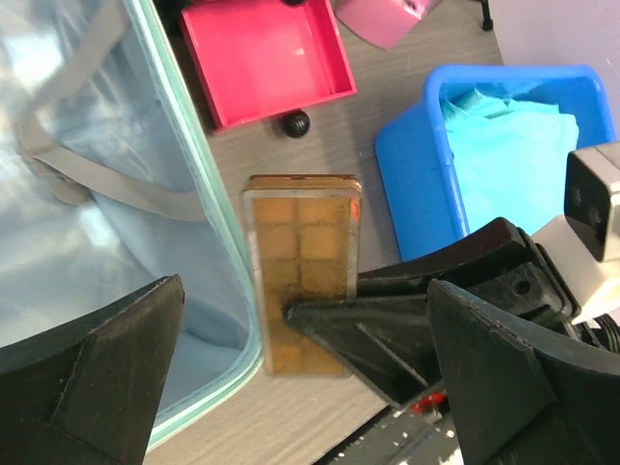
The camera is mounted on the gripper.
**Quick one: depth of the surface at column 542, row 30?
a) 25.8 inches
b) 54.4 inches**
a)

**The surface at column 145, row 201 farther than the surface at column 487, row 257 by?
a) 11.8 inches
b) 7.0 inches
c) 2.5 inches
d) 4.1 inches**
d)

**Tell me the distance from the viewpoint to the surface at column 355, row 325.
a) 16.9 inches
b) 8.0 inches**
b)

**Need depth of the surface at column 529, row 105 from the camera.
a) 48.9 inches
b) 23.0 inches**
b)

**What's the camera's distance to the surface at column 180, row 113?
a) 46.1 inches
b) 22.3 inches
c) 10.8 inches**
c)

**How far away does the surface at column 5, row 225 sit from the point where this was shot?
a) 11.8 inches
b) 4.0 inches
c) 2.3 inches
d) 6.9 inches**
a)

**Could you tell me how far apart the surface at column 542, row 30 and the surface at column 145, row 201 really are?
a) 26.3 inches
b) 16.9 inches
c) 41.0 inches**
a)

